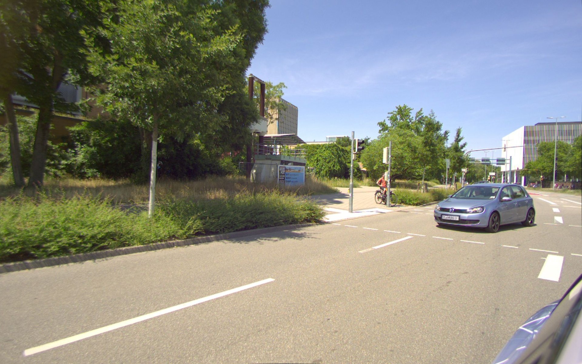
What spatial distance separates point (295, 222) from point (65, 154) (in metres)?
18.7

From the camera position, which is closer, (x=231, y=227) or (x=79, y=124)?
(x=231, y=227)

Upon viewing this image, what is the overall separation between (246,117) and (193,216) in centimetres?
1024

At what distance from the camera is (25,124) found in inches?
749

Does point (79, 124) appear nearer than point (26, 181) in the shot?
No

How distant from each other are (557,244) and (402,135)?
35.1 meters

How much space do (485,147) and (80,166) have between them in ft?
139

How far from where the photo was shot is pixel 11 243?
4.96 metres

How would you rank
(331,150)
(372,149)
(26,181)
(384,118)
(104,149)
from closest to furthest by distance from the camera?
(26,181) → (104,149) → (372,149) → (331,150) → (384,118)

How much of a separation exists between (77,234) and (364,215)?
9.86m

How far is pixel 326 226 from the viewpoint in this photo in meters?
9.57

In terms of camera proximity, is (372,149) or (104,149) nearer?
(104,149)

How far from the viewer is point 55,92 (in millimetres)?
10827

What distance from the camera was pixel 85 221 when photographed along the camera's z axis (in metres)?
5.83

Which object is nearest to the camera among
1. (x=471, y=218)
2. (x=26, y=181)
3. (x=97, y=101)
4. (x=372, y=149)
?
(x=97, y=101)

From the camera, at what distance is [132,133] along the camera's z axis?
21.6 metres

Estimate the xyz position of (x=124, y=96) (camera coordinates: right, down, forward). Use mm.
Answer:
(-3714, -1802, 6855)

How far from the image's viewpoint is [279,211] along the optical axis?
9.01 meters

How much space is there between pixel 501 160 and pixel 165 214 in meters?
89.3

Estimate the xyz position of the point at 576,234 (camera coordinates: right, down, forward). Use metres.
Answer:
(8.22, 1.54, 8.55)

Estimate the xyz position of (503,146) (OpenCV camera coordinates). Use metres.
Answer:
(25.92, -3.65, 35.96)

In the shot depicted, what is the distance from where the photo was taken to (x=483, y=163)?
77.8 meters

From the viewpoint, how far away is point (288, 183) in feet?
76.4
